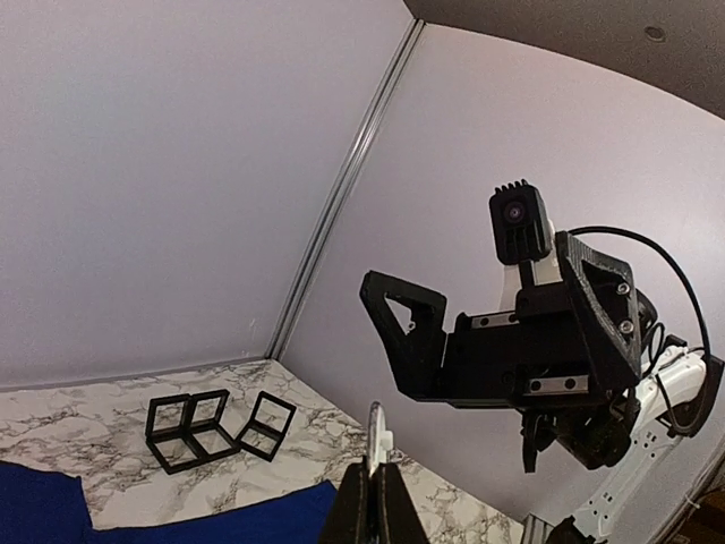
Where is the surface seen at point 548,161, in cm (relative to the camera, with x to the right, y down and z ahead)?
(36.3, -23.9, 69.5)

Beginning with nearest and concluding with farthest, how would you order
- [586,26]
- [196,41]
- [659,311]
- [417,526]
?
[417,526], [196,41], [659,311], [586,26]

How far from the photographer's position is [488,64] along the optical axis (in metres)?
0.757

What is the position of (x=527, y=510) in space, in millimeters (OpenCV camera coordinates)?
(334, 491, 664)

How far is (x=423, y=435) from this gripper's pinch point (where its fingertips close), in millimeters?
760

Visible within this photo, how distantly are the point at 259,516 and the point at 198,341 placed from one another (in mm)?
414

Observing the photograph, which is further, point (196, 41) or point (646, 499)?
point (646, 499)

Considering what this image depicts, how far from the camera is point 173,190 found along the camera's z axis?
55.4 cm

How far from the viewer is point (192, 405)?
0.507m

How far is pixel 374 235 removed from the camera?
2.851 feet

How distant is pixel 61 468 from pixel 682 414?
788mm

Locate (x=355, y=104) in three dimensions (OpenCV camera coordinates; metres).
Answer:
(-0.035, -0.406, 0.829)

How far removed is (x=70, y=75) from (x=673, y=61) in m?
2.515

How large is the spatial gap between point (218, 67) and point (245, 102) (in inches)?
3.44

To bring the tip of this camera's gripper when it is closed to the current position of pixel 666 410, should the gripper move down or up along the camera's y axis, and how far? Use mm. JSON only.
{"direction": "down", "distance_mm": 87}

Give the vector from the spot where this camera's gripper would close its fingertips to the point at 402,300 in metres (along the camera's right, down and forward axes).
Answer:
(0.017, -0.041, 0.121)

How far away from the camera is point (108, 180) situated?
450 mm

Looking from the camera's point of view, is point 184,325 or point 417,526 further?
point 184,325

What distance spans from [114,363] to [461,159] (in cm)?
80.1

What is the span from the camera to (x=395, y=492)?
0.075 metres

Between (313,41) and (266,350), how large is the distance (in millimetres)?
730

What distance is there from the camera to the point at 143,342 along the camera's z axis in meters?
0.614

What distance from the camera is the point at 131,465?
408 millimetres

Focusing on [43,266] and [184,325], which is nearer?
[43,266]

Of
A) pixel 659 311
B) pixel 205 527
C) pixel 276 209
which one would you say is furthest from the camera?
pixel 276 209

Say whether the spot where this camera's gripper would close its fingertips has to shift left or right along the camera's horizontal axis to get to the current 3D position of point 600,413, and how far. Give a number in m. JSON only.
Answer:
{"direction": "right", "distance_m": 0.180}

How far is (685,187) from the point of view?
559 mm
